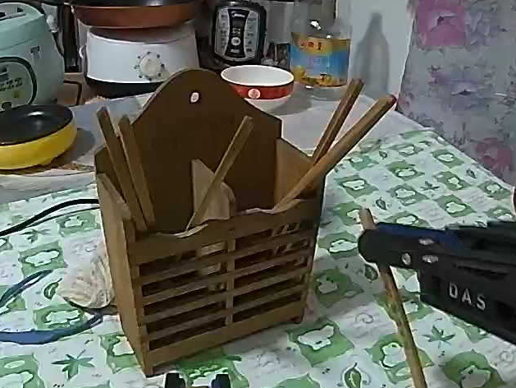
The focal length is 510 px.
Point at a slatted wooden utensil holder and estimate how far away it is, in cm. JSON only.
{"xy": [220, 279], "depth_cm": 34.5}
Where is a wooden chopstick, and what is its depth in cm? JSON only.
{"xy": [216, 183], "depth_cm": 29.3}
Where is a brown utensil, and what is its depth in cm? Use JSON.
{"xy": [380, 109], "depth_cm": 27.8}
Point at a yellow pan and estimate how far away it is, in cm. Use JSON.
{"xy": [29, 135], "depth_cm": 63.4}
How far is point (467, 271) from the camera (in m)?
0.177
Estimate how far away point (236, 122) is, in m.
0.349
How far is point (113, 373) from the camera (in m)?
0.365
